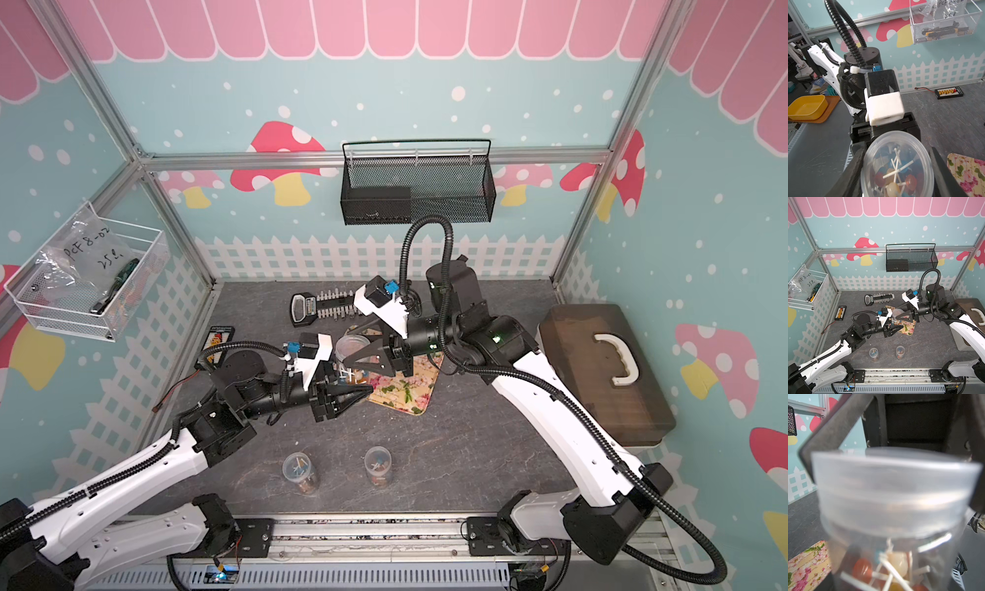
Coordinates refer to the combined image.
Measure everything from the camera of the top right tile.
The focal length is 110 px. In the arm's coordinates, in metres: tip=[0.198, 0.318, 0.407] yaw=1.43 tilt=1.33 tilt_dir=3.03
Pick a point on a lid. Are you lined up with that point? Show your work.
Lid: at (897, 153)
Going straight down, the gripper lands at: (893, 158)
Error right in the picture: about 0.003 m
Error up in the picture: about 0.001 m
Picture right, in the arm's axes = (cos(yaw), sin(yaw)) = (cos(1.43), sin(1.43)) = (0.140, 0.990)
Picture up, in the arm's axes = (-sin(yaw), cos(yaw)) = (-0.990, 0.140)
Move = error right * picture right + error up * picture up = 0.003 * (0.140, 0.990) + 0.001 * (-0.990, 0.140) = (-0.001, 0.003) m
Target = tip + move = (0.198, 0.318) + (-0.001, 0.003) = (0.197, 0.321) m
Distance to move = sqrt((-0.001)^2 + 0.003^2) = 0.003 m
Lined up (within 0.02 m)? 0.003 < 0.02, so yes
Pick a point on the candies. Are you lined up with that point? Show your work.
Candies: at (910, 182)
Going straight down, the gripper lands at: (893, 158)
Error right in the picture: about 0.011 m
Error up in the picture: about -0.016 m
Picture right, in the arm's axes = (cos(yaw), sin(yaw)) = (cos(1.43), sin(1.43)) = (0.140, 0.990)
Picture up, in the arm's axes = (-sin(yaw), cos(yaw)) = (-0.990, 0.140)
Move = error right * picture right + error up * picture up = 0.011 * (0.140, 0.990) + (-0.016) * (-0.990, 0.140) = (0.017, 0.009) m
Target = tip + move = (0.198, 0.318) + (0.017, 0.009) = (0.215, 0.327) m
Distance to move = sqrt(0.017^2 + 0.009^2) = 0.019 m
Lined up (within 0.02 m)? 0.019 < 0.02, so yes
